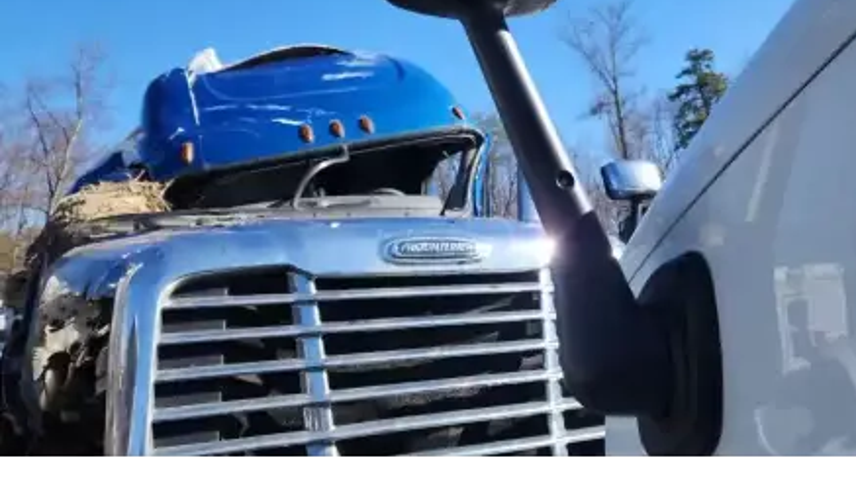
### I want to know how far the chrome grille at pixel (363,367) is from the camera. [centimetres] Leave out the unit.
304.3

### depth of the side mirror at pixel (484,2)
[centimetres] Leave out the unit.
189.9

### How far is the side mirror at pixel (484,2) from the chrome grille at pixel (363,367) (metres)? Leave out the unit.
1.353

